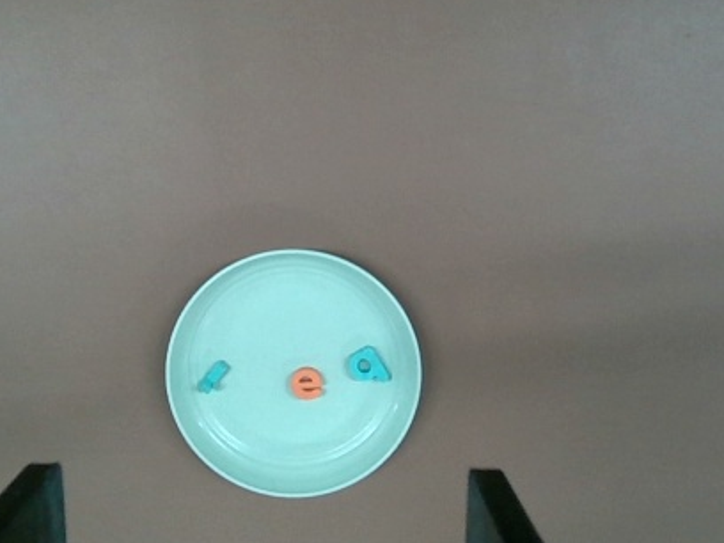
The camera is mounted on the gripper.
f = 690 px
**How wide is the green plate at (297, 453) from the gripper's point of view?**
The green plate at (297, 453): about 20.0 cm.

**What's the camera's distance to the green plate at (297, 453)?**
About 55.8 cm.

